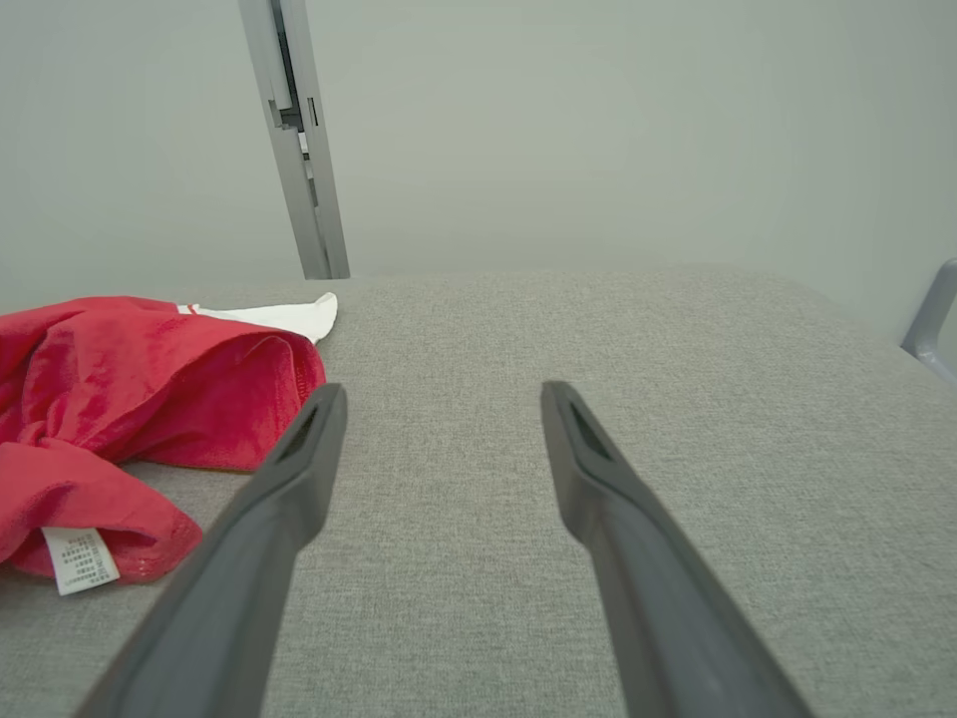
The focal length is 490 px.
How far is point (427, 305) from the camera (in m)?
0.41
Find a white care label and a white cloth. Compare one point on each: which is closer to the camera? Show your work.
White care label: at (87, 569), depth ~ 20.3 cm
White cloth: at (308, 320), depth ~ 37.2 cm
Compare the depths: 20.3 < 37.2
Closer: white care label
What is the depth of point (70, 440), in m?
0.24
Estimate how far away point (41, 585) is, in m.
0.21
